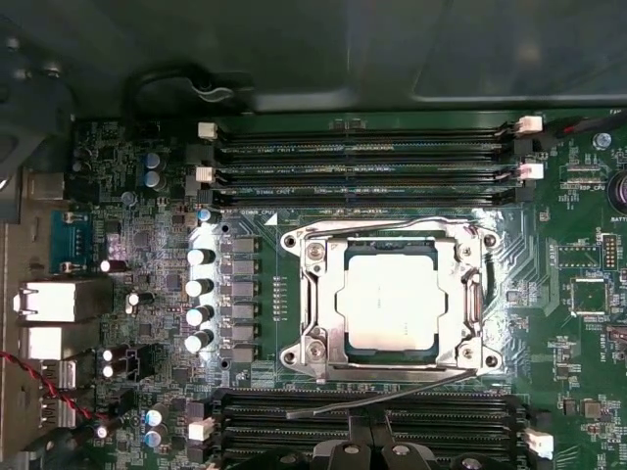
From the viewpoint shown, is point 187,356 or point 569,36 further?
point 187,356

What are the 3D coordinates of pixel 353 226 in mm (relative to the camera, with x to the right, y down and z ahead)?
(18, -7, 180)

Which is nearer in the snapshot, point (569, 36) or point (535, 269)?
point (569, 36)

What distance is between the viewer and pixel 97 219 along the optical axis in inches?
7.39

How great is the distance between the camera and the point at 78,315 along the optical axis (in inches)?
6.49

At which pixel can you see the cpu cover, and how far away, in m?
[328, 293], 0.177 m

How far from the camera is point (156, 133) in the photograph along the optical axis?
0.188 metres

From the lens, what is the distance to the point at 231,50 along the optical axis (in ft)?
0.458

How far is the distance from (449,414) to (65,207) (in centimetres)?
20.4

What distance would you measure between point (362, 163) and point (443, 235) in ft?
0.163

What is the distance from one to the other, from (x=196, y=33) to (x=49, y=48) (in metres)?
0.052

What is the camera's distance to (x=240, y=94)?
0.565 feet

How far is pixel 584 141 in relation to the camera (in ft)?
0.594

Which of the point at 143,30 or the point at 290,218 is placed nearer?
the point at 143,30

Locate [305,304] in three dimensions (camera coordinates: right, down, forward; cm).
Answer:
(-0.4, 2.9, 17.8)

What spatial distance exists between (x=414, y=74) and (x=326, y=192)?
0.203 feet

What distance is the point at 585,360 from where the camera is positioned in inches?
7.09

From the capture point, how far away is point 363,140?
18.1 centimetres
